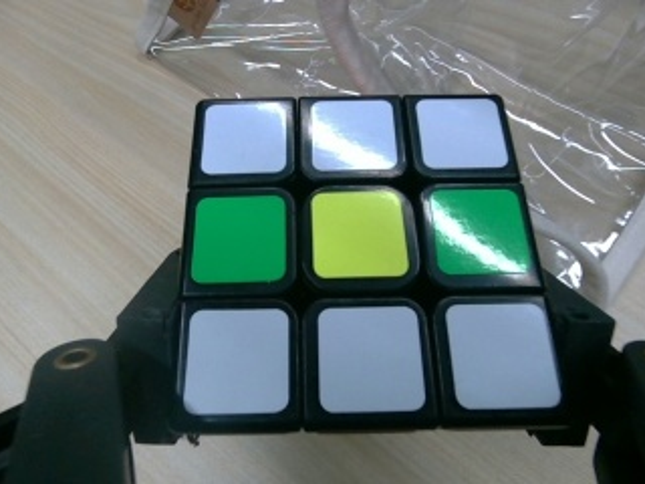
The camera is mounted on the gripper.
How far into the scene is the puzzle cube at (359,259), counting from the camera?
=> 75 millimetres
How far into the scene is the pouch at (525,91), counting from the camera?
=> 213 millimetres
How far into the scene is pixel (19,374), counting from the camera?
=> 163 millimetres
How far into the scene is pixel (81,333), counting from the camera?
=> 169 millimetres
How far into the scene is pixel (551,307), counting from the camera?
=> 74 millimetres
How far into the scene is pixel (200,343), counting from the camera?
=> 70 millimetres
